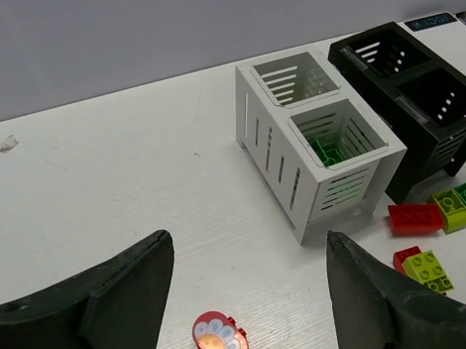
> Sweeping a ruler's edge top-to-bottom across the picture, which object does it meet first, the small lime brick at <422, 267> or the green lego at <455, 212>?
the green lego
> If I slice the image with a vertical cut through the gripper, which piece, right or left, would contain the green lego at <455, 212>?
right
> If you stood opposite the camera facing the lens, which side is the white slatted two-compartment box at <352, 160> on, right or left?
left
